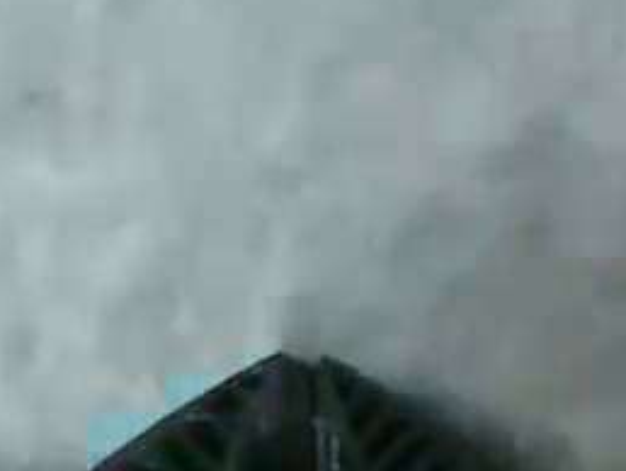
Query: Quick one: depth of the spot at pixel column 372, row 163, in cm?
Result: It's roughly 11.5 centimetres from the lens.
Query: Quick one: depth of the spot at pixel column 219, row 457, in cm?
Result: It's roughly 11.2 centimetres from the lens.
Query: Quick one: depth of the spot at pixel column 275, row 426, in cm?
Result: It's roughly 11.5 centimetres from the lens.
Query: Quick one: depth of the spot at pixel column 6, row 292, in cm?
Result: It's roughly 12.2 centimetres from the lens.
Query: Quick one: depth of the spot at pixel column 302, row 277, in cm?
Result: It's roughly 11.9 centimetres from the lens.
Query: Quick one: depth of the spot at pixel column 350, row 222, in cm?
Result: It's roughly 11.7 centimetres from the lens.
